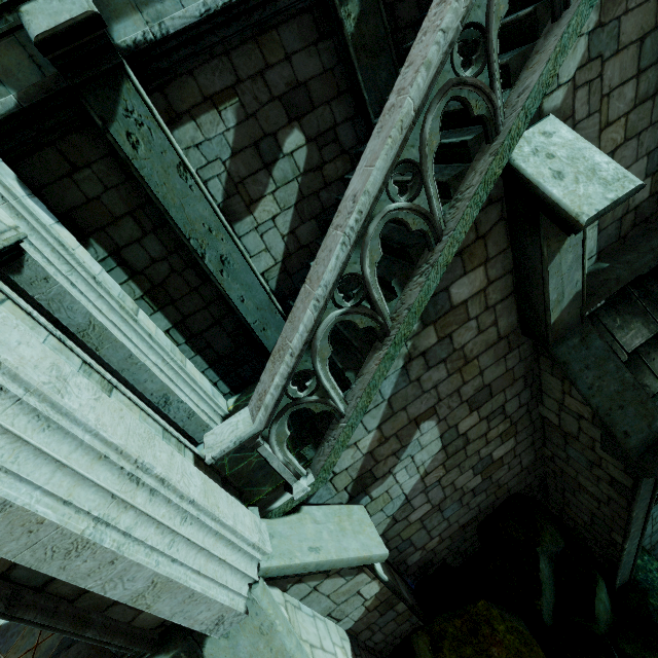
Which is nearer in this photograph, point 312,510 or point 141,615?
point 141,615

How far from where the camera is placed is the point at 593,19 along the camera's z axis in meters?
3.14

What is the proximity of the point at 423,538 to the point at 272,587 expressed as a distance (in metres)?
3.58

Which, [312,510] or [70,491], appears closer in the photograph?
[70,491]

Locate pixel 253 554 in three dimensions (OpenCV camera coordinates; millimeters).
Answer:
(-786, 2346, 3420)

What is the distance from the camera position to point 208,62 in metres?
4.13

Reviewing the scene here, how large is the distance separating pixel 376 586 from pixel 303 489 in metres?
2.12

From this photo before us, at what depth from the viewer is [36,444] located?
79.0 inches

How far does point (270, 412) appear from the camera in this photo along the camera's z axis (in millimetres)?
3463

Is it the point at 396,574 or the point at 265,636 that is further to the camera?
the point at 396,574

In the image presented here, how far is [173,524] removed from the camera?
2.73 meters

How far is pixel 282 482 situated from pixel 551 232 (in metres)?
4.16

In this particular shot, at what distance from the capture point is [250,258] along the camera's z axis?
533 centimetres

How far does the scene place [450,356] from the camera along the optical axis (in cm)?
435

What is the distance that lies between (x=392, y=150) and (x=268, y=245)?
10.0 feet

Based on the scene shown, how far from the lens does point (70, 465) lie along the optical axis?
2143 mm

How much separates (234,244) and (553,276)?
4.21m

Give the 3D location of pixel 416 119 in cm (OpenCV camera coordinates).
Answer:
(74, -175, 276)

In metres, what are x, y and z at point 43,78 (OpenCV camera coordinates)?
(-3.04, -2.67, 3.51)

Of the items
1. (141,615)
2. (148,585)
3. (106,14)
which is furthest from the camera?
(106,14)

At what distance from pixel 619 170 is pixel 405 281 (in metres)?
2.16

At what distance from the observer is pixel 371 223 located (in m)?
3.02

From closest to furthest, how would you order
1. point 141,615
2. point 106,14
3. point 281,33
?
point 141,615 < point 106,14 < point 281,33
